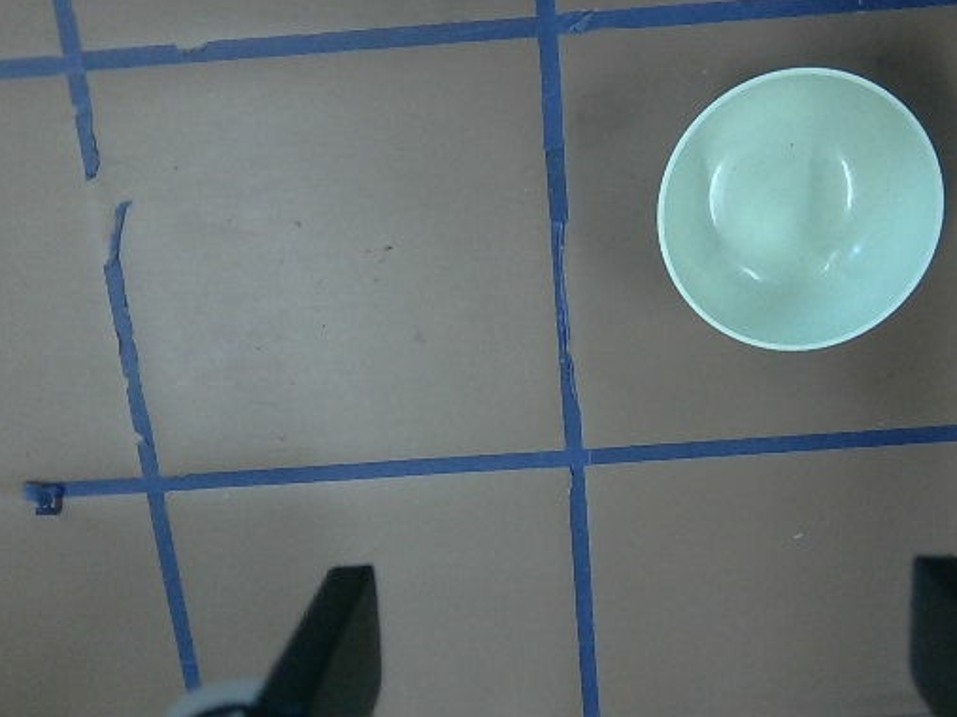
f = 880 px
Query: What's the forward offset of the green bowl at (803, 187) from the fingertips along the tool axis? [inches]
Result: 12.3 inches.
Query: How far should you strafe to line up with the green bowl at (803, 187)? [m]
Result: Right 0.108 meters.
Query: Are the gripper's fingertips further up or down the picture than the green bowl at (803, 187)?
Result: Down.
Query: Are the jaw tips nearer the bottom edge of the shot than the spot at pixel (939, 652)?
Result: No.
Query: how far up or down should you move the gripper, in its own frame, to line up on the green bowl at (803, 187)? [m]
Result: Up 0.064 meters.
